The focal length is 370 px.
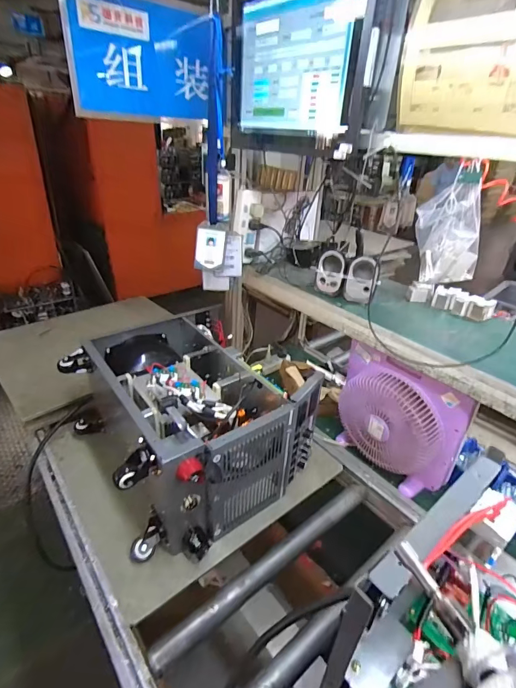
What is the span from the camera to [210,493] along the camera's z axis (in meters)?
0.722

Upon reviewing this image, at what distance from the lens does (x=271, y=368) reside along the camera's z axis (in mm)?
1294

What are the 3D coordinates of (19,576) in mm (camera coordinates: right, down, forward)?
(-949, 925, 1462)

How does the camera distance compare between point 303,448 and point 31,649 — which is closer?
point 303,448

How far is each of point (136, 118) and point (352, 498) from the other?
1.069m

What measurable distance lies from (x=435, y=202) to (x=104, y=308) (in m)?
1.317

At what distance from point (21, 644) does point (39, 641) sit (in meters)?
0.055

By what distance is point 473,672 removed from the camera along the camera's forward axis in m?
0.222

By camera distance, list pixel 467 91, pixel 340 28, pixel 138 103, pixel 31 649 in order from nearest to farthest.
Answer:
pixel 467 91, pixel 340 28, pixel 138 103, pixel 31 649

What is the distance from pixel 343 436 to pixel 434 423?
289 millimetres

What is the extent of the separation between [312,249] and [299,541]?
0.794 metres

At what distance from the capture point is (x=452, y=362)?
73.7cm

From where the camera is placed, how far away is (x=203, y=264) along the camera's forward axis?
94.5 cm

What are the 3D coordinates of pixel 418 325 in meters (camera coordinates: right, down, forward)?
(0.376, -0.044, 0.856)

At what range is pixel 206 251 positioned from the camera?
3.062 ft

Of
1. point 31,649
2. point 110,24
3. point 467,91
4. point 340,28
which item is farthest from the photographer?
point 31,649

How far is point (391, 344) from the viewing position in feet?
2.657

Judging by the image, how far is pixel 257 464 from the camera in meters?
0.761

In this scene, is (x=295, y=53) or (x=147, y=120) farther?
(x=147, y=120)

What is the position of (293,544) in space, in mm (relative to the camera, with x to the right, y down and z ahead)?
(77, 441, 805)

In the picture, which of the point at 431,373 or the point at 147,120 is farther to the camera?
the point at 147,120

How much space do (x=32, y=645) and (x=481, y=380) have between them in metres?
1.690

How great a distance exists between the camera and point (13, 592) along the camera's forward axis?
1.422 meters
